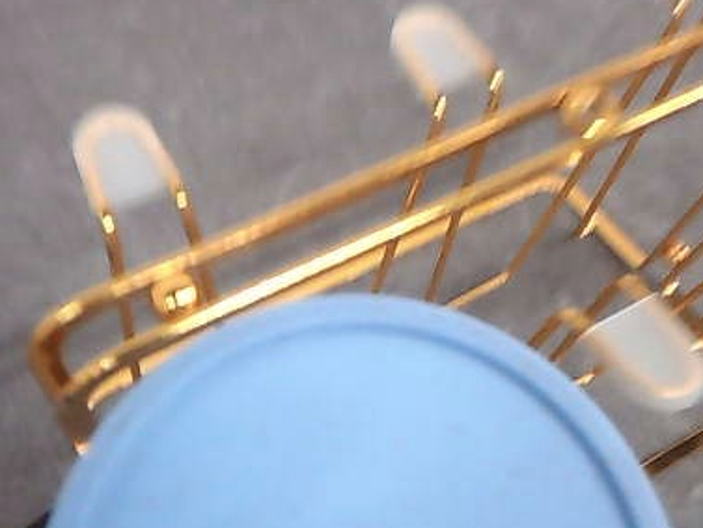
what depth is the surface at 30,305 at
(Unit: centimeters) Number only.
33.0
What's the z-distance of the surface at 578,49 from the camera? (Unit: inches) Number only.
16.9
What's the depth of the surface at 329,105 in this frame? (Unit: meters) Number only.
0.397
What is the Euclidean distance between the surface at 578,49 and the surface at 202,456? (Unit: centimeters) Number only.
39.5
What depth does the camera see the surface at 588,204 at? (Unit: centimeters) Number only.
37.9
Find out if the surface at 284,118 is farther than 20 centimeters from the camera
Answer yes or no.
Yes
